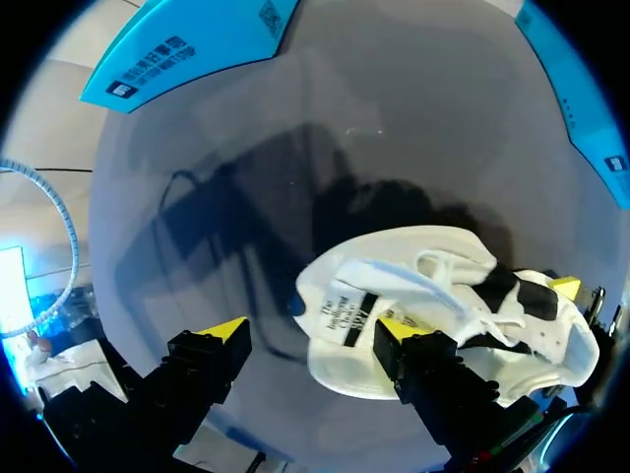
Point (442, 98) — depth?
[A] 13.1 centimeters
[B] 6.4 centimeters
[A] 13.1 centimeters
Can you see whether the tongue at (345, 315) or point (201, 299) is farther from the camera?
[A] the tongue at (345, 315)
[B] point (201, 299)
[B] point (201, 299)
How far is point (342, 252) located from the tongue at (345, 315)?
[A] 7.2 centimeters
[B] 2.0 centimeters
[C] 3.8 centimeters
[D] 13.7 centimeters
[C] 3.8 centimeters
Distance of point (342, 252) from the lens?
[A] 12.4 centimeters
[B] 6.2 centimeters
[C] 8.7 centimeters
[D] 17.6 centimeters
[A] 12.4 centimeters
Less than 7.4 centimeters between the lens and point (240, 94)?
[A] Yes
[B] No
[B] No
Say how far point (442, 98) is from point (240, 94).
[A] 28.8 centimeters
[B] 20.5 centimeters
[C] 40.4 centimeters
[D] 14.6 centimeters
[B] 20.5 centimeters
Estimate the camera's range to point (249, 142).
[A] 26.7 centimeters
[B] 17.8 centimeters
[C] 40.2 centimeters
[B] 17.8 centimeters
